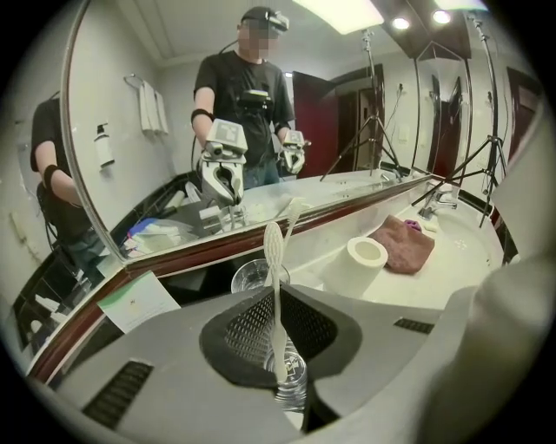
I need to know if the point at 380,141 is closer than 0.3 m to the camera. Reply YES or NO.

NO

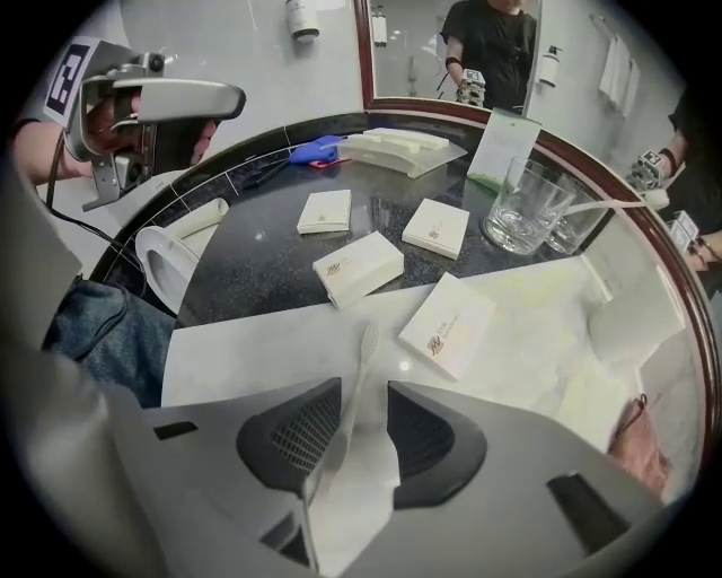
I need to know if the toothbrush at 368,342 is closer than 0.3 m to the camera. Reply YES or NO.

YES

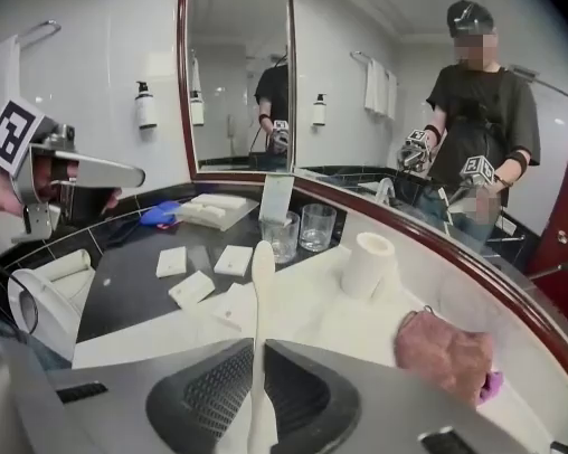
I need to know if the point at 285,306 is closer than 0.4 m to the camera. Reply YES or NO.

YES

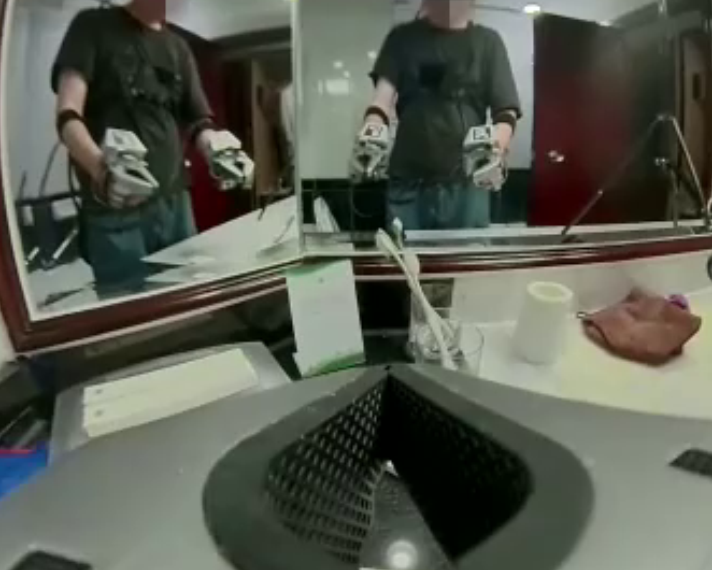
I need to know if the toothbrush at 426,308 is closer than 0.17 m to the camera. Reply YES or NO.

NO

